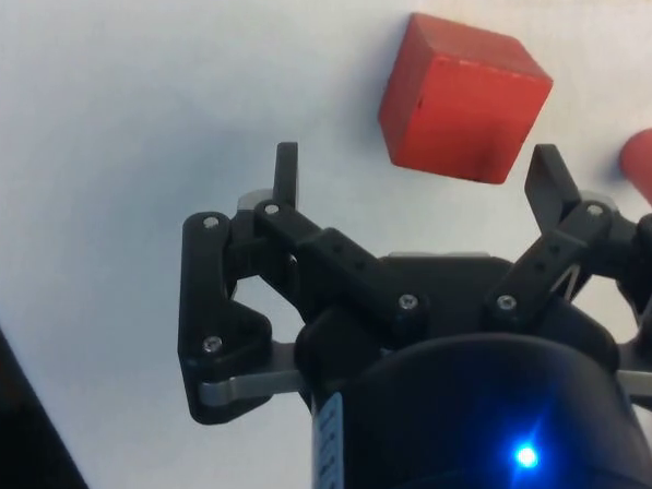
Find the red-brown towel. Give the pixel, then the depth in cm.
I can't see the red-brown towel here.
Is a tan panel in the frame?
Nope
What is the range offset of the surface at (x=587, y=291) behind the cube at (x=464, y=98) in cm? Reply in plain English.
The range offset of the surface at (x=587, y=291) beyond the cube at (x=464, y=98) is 13.0 centimeters.
